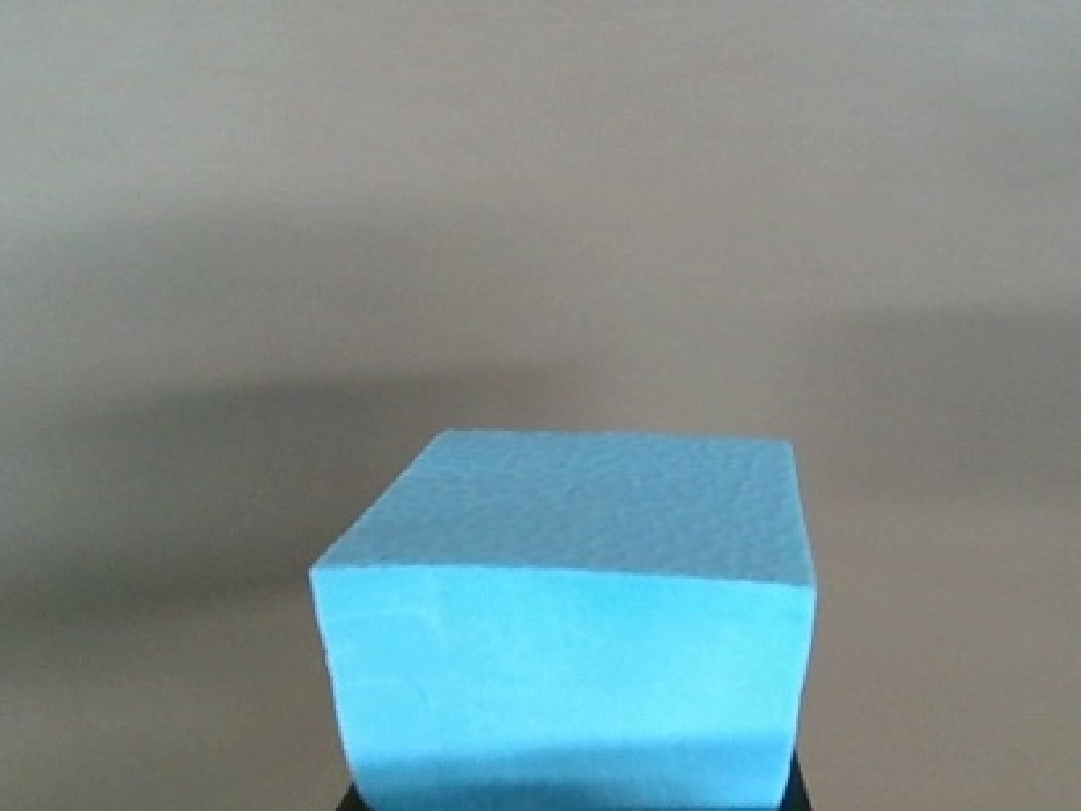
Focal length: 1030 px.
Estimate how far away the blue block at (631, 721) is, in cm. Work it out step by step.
Real span ≈ 5.4 cm
Endpoints: (336, 709), (793, 729)
Apparent span = √((793 − 336)² + (729 − 709)²) = 457 px
Distance = focal length × real span / apparent span = 1030 × 5.4 / 457 = 12.2 cm
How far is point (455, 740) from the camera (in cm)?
12.1
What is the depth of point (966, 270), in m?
0.33
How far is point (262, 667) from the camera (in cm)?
36.5
